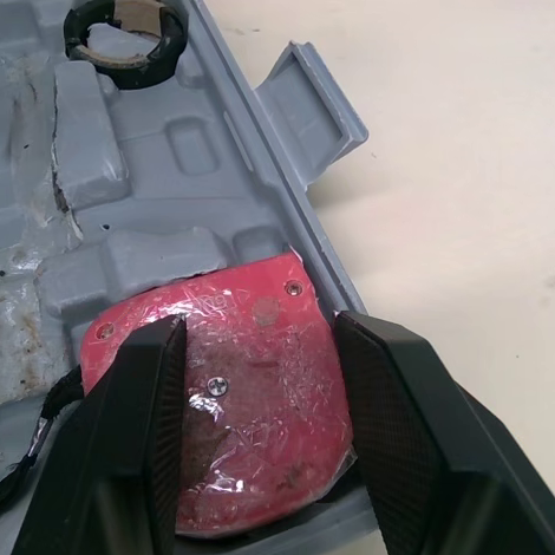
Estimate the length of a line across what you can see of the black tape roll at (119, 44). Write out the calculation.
Real size ≈ 4.1 cm
Endpoints: (65, 44), (184, 44)
Size in pixels = 184 - 65 = 119 px
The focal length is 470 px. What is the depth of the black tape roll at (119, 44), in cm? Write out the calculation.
Distance = focal length * real size / size in pixels = 470 * 4.1 / 119 = 16.2 cm
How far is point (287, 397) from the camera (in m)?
0.096
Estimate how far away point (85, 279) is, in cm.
11.9
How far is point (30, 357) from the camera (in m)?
0.117
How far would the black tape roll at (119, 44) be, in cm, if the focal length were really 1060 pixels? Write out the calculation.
Distance = focal length * real size / size in pixels = 1060 * 4.1 / 119 = 36.5 cm
